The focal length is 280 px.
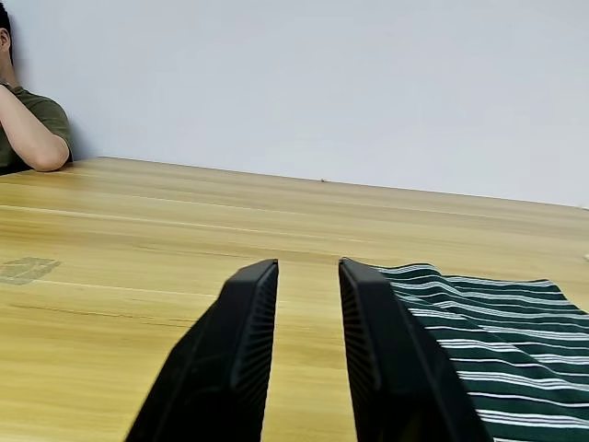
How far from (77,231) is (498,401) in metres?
0.49

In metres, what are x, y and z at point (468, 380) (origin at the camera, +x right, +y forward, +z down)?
(0.131, 0.216, 0.109)

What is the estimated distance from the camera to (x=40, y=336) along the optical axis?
0.22 m

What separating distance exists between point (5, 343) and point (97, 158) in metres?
0.67

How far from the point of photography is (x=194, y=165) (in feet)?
2.59

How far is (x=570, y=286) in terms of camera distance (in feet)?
1.26

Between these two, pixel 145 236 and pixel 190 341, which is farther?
pixel 145 236

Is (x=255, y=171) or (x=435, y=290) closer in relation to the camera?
(x=435, y=290)

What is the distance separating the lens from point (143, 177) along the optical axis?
24.52 inches

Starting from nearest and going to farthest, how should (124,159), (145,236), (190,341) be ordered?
(190,341)
(145,236)
(124,159)

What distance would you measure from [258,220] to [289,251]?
4.54 inches

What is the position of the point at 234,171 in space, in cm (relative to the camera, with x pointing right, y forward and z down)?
(-18.2, 77.5, -18.9)

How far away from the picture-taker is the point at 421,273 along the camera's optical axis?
0.36 metres

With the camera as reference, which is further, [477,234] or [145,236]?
[477,234]

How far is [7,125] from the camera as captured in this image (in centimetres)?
56.2

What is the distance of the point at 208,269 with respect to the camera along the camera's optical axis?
1.084ft

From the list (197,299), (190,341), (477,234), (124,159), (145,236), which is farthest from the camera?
(124,159)

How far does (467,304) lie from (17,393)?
398 millimetres

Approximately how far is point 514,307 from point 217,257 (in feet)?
1.18

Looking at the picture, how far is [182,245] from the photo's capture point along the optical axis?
37.2 cm

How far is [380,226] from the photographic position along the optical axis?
518 mm

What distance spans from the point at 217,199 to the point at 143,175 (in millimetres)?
223

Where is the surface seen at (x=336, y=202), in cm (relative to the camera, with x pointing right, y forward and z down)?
(8.4, 62.9, -8.5)
